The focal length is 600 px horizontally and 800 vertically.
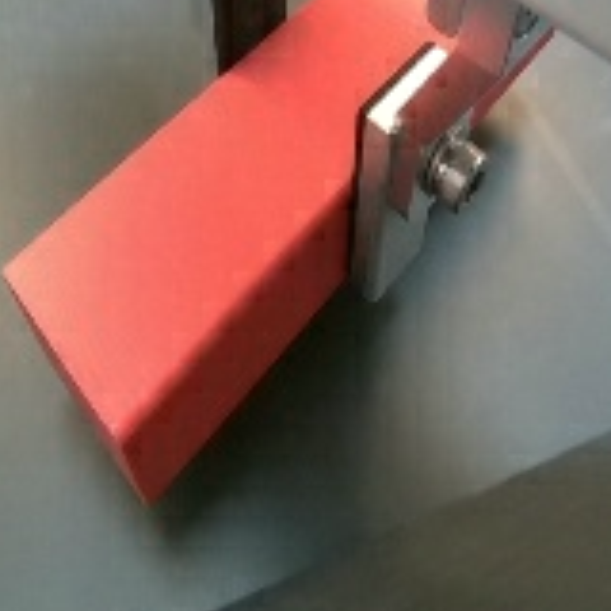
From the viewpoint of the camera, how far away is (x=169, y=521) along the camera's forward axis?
0.131 meters

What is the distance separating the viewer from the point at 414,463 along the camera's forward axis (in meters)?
0.137

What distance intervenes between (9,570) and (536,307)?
13.4cm

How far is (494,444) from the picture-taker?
5.50 inches

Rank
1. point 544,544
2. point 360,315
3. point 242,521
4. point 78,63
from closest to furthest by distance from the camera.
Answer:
point 544,544 < point 242,521 < point 360,315 < point 78,63

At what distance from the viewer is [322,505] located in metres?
0.133

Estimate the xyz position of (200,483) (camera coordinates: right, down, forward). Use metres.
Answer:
(-0.024, 0.030, 0.135)

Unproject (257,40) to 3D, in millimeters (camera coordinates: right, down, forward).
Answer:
(-13, -53, 158)

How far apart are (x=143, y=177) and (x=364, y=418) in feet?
0.216

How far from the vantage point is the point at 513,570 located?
0.100 meters

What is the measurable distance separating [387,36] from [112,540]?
110mm

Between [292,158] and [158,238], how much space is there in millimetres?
32

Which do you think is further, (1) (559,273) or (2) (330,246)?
(1) (559,273)

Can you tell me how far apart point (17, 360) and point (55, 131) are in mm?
63

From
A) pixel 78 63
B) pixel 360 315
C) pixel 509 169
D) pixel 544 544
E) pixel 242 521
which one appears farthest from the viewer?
pixel 78 63

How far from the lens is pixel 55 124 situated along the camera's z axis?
186 mm

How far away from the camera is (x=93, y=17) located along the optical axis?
20.9 cm

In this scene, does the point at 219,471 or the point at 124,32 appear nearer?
the point at 219,471

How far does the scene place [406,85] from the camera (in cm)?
11.5

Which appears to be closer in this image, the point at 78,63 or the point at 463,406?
the point at 463,406

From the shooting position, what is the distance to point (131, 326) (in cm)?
11.5

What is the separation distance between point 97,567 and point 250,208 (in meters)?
0.067

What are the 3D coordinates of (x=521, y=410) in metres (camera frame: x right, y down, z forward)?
(0.051, 0.019, 0.144)
